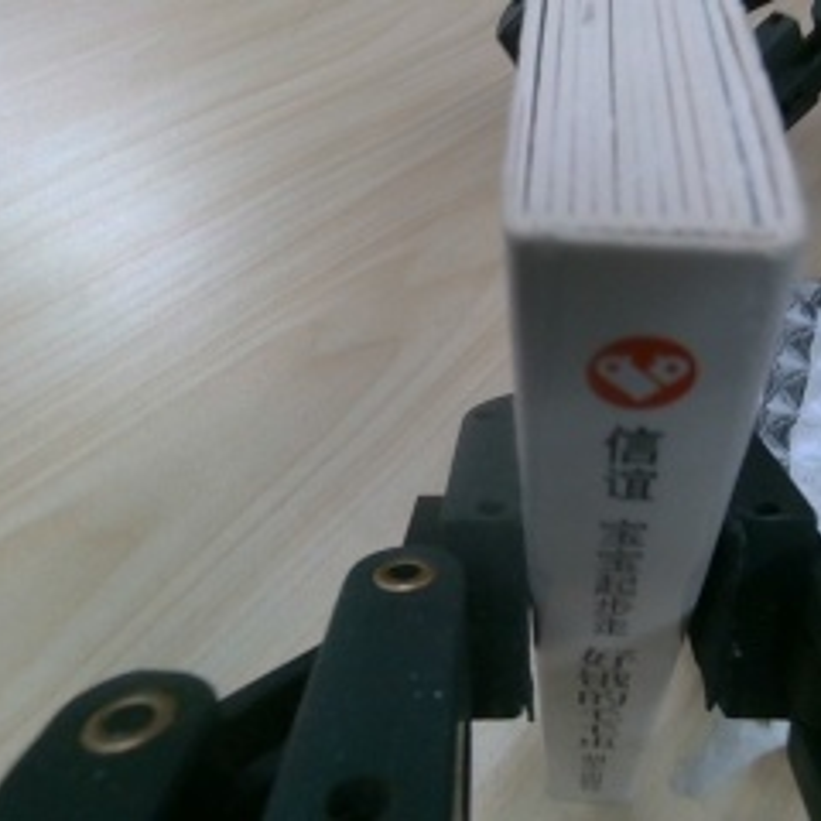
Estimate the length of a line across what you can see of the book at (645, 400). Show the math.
Actual size ≈ 1.7 cm
Opposite edges: (518, 400), (757, 400)
Apparent size = 757 − 518 = 239 px
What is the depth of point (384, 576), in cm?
7.0
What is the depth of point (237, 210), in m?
0.237
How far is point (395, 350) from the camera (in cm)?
20.4
